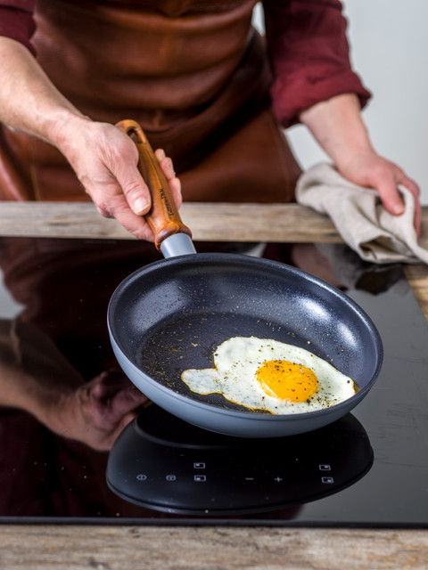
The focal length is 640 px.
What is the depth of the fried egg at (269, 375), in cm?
78.1
